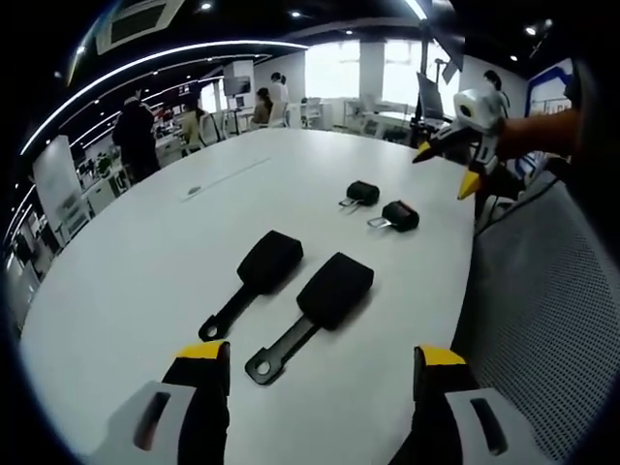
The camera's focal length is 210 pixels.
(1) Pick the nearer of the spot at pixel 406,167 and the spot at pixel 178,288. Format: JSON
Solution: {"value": "spot at pixel 178,288"}
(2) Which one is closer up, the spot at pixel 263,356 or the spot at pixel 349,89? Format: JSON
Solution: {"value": "spot at pixel 263,356"}
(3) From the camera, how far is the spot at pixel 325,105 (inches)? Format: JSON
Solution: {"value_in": 131.6}
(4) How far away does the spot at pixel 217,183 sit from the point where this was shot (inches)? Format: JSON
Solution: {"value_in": 17.2}
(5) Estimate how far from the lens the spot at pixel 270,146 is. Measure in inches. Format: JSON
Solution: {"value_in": 25.1}
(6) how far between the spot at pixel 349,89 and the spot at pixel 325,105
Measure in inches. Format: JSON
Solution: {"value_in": 23.3}
